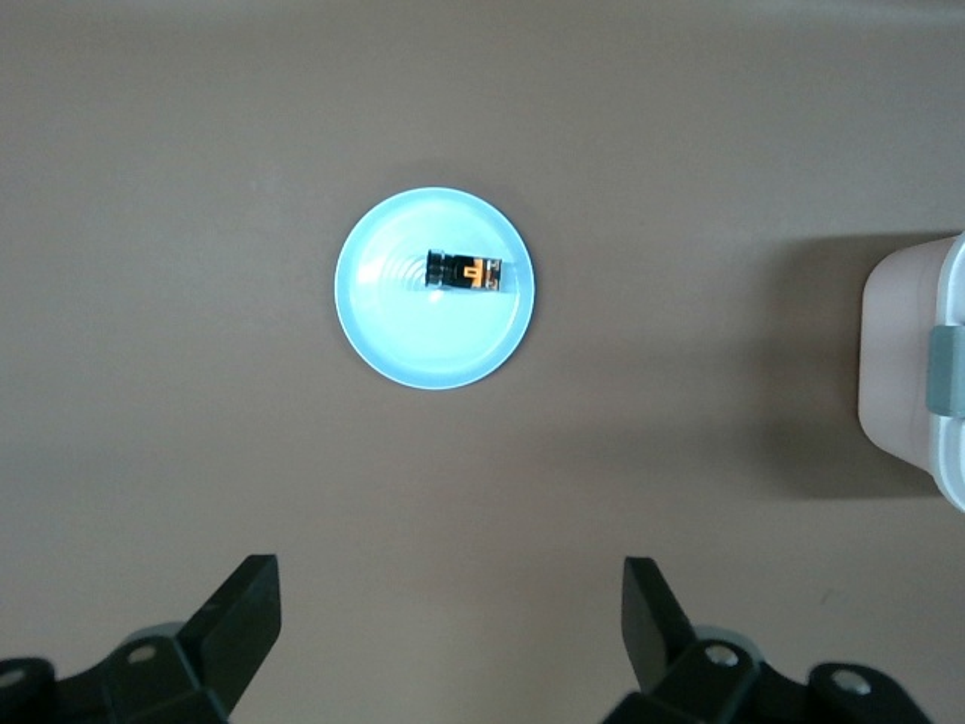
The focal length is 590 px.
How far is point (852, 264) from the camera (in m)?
0.55
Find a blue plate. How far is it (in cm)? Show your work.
Position in the image: (433, 338)
Edge pixels: (363, 217), (506, 360)
Size in the image = √((506 - 363)² + (360 - 217)²) = 202 px
Physical size ≈ 18.6 cm
Depth = focal length · physical size / size in the image = 590 · 18.6 / 202 = 54.3 cm
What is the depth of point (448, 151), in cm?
54.3
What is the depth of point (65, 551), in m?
0.59
